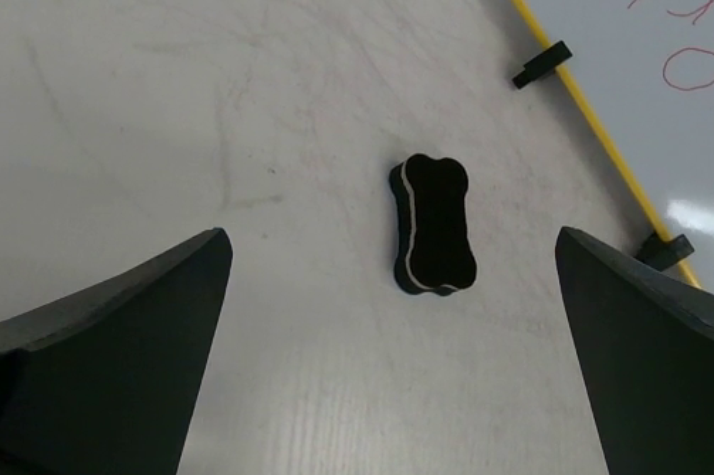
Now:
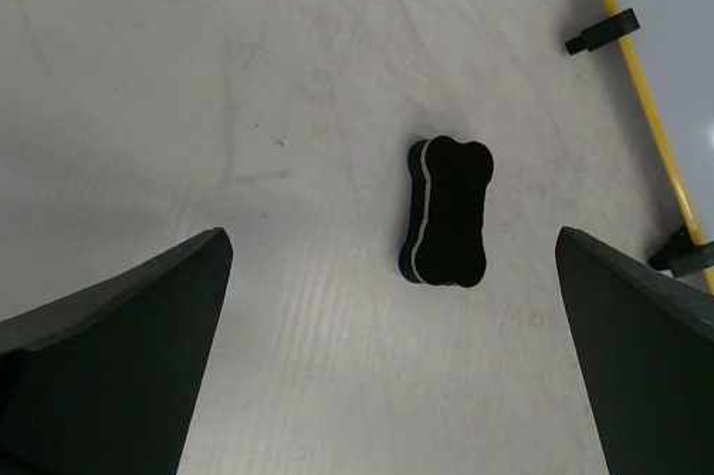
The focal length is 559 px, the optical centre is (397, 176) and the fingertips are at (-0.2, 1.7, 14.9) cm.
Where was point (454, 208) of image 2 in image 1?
[439, 216]
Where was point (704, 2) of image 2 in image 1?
[621, 29]
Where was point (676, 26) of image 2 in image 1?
[602, 51]
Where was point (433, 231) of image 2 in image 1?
[423, 238]
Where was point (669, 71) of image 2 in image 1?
[605, 90]
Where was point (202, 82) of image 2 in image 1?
[197, 122]
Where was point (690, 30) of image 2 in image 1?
[615, 53]
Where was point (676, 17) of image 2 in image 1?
[601, 44]
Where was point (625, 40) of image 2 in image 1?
[561, 67]
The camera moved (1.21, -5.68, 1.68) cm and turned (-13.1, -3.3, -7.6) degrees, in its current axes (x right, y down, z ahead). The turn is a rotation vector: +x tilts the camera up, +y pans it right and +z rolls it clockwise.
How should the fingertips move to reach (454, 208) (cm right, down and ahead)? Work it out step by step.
Same point in image 1: (439, 216)
Lens distortion: small
Without the rotation = (439, 216) rotated by (13.1, 3.3, 7.6) degrees = (475, 95)
Disparity in y = 95 - 208 = -113 px
Pixels from centre = 95 - 176 = -81 px
Depth = (focal length * move down - pixels from centre * move ahead) / disparity = (559 * (-5.68) - (-81) * 1.68) / (-113) = (-3175.12 - (-136.08)) / (-113) = -3039.04 / (-113) = 26.9 cm
Right of the camera = (x - centre x) * depth / focal length = (454 - 397) * 26.9 / 559 = 2.7 cm
Down from the camera = (y - centre y) * depth / focal length = (208 - 176) * 26.9 / 559 = 1.5 cm
From the fingertips = (right, down, depth) - fingertips = (2.7, 1.5, 26.9) - (-0.2, 1.7, 14.9) = (2.9, -0.2, 12.0) cm
Is that point where the fingertips would close? no
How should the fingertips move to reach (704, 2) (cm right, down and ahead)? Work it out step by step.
Same point in image 1: (621, 29)
Lens distortion: small
Without the rotation = (621, 29) rotated by (13.1, 3.3, 7.6) degrees = (710, -87)
Disparity in y = -87 - 2 = -89 px
Pixels from centre = -87 - 176 = -263 px
Depth = (focal length * move down - pixels from centre * move ahead) / disparity = (559 * (-5.68) - (-263) * 1.68) / (-89) = (-3175.12 - (-441.84)) / (-89) = -2733.28 / (-89) = 30.7 cm
Right of the camera ≈ 17.0 cm
Down from the camera ≈ -9.7 cm
From the fingertips = (right, down, depth) - fingertips = (17.0, -9.7, 30.7) - (-0.2, 1.7, 14.9) = (17.2, -11.4, 15.8) cm
Is that point where the fingertips would close? no
